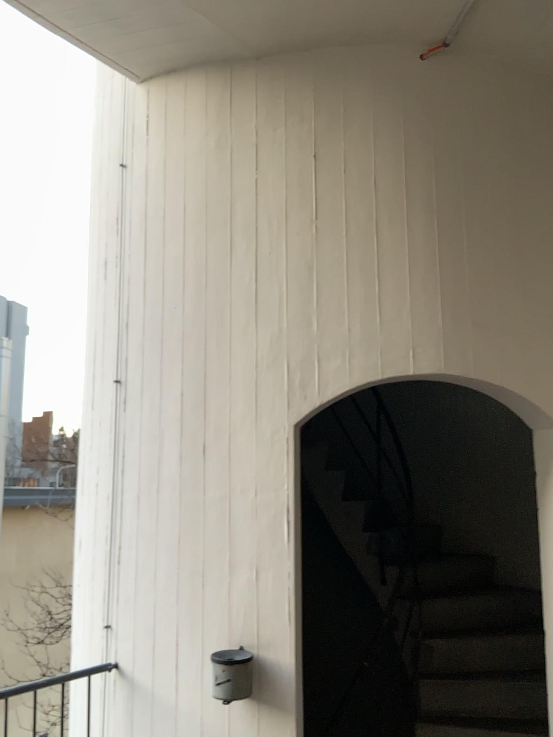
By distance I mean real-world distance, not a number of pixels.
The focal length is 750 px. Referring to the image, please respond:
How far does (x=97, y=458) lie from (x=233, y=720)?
1301 mm

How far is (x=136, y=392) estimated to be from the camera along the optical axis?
3271 millimetres

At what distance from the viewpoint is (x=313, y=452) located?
15.2 feet

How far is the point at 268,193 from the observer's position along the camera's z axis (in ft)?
10.0

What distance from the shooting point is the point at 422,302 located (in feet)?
9.57

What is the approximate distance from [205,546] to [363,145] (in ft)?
5.65

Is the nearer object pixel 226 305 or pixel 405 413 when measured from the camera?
pixel 226 305

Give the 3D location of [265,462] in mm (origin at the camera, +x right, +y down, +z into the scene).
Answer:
(-43, 363, 2879)

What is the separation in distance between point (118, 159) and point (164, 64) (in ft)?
1.68

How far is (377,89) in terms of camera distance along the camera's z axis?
3053 millimetres

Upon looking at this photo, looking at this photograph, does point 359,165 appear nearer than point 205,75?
Yes

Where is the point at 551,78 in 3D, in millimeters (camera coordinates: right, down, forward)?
(1215, -1280, 3308)

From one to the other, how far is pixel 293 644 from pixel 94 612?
3.24 ft

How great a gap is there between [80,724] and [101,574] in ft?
2.06

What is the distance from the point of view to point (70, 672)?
297 centimetres

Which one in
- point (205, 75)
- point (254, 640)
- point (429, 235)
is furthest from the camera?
point (205, 75)

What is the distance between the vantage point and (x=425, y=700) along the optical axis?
404 centimetres

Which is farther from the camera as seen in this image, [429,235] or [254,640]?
[429,235]

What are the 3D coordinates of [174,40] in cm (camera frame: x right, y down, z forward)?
(-42, -135, 307)

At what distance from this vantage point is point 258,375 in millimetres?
2949

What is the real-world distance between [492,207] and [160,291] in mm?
1435

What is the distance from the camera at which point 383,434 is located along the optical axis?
15.0ft

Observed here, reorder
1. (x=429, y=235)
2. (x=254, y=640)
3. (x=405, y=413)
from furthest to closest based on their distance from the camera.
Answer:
1. (x=405, y=413)
2. (x=429, y=235)
3. (x=254, y=640)
